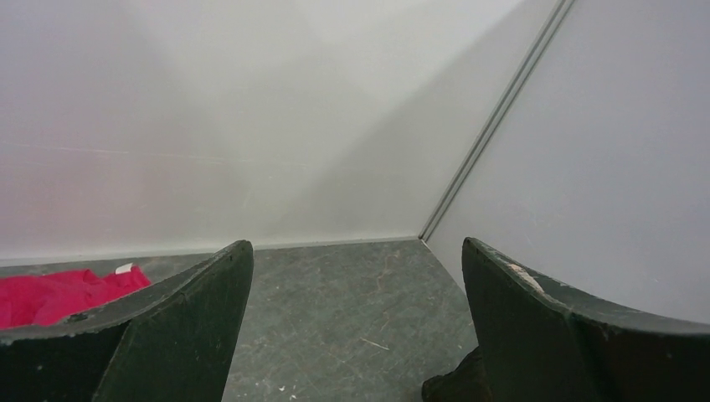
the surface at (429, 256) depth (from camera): 113.8 cm
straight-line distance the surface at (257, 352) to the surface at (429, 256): 62.3 cm
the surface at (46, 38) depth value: 49.7 cm
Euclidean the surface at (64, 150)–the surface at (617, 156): 105.8 cm
